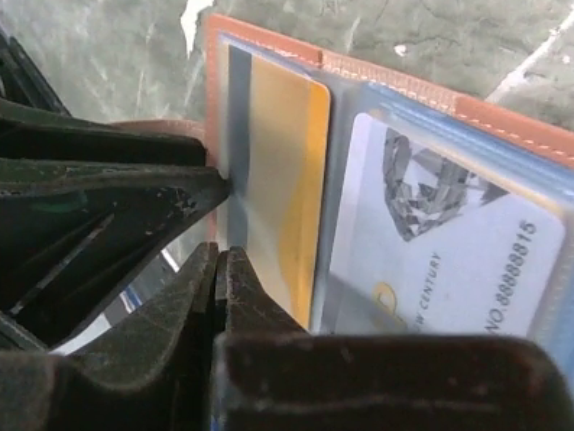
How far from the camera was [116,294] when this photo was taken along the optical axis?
7.32 inches

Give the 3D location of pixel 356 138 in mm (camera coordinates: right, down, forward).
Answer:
(17, -19, 138)

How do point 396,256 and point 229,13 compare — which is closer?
point 396,256

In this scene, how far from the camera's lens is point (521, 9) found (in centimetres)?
10.7

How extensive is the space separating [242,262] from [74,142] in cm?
9.5

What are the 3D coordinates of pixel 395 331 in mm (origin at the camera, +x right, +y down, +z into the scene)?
(26, 28, 142)

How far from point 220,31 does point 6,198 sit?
0.282 ft

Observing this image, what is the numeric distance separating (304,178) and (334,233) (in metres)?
0.018

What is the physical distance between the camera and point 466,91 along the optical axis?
121 millimetres

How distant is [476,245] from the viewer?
0.115 metres

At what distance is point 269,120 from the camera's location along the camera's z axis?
0.543 ft

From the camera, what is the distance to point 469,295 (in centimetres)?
11.9

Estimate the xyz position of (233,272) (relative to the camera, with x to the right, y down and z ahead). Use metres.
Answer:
(-0.011, 0.012, 0.119)

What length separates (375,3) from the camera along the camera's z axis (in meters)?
0.133

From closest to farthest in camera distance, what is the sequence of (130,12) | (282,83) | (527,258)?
(527,258) → (282,83) → (130,12)

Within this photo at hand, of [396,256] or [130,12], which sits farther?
[130,12]

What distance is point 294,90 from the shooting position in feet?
0.501

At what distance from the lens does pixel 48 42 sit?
343 millimetres

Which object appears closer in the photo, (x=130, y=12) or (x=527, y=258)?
(x=527, y=258)

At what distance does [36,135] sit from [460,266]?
14.0 centimetres

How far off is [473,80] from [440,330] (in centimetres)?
5.4

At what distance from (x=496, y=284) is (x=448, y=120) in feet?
0.113

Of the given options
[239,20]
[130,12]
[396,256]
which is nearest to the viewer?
[396,256]
